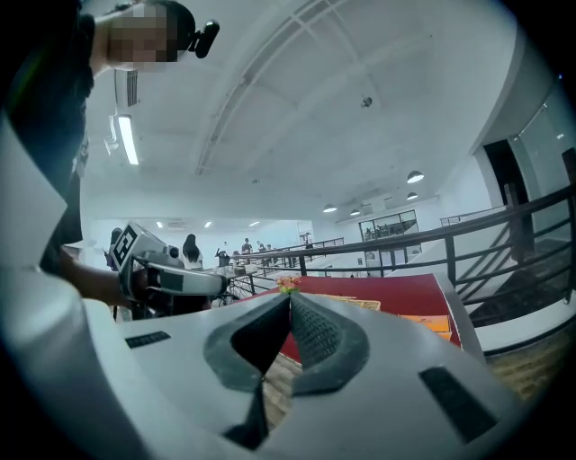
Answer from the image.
front-most of the point at (183, 156), the point at (378, 163): point at (183, 156)
distance from the point at (175, 192) to the point at (361, 119) (meters): 5.3
nearer the camera, the point at (265, 172) or the point at (175, 192): point at (175, 192)
sensor-to-point at (352, 150) distance (meters): 3.6
sensor-to-point at (339, 140) distance (meters): 3.2
